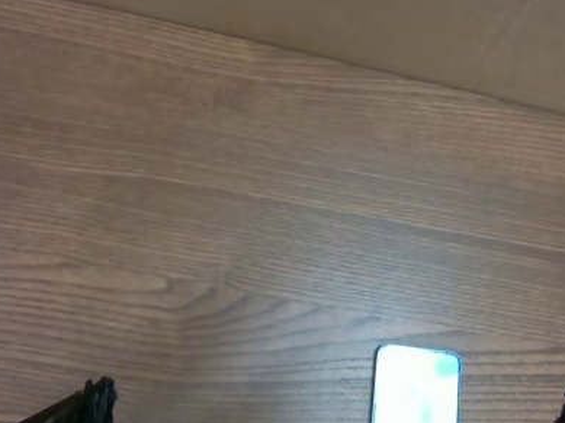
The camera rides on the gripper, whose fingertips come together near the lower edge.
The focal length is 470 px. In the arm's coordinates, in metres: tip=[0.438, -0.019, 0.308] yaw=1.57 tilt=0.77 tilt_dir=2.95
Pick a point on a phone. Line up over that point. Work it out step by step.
Phone: pixel (417, 372)
Where the gripper would land: (268, 399)
Gap right in the picture ≈ 0.124 m
Gap up in the picture ≈ 0.023 m
Picture right, in the arm's axes = (cos(yaw), sin(yaw)) = (cos(1.57), sin(1.57)) = (0.001, 1.000)
Picture up, in the arm's axes = (-sin(yaw), cos(yaw)) = (-1.000, 0.001)
Move = gap right · picture right + gap up · picture up = 0.124 · (0.001, 1.000) + 0.023 · (-1.000, 0.001) = (-0.023, 0.124) m
Target = tip + move = (0.438, -0.019) + (-0.023, 0.124) = (0.415, 0.105) m
Distance to move = √((-0.023)² + 0.124²) = 0.126 m
Lined up before the move (within 0.02 m)? 0.126 ≥ 0.02, so no
